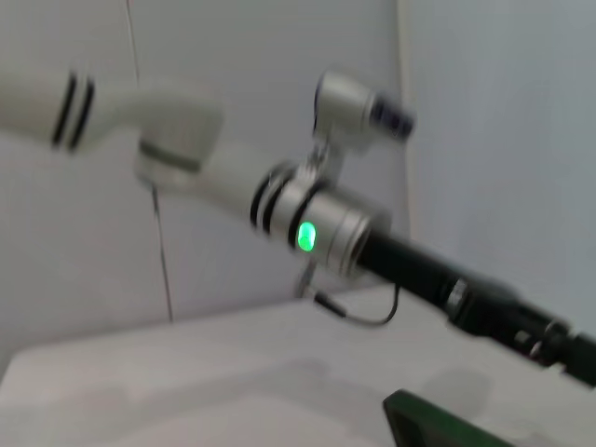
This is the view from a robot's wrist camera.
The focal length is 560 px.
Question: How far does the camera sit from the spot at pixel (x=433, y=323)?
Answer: That's 0.733 metres.

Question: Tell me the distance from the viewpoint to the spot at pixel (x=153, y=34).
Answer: Looks like 0.711 metres.

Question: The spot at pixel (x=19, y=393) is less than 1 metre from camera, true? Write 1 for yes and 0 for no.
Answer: 1

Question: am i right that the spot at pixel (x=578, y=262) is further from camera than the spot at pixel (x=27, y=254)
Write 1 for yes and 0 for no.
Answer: 0

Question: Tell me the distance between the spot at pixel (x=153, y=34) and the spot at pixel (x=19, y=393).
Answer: ~0.445 metres

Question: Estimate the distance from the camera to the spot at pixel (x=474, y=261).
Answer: I'd estimate 0.746 metres.

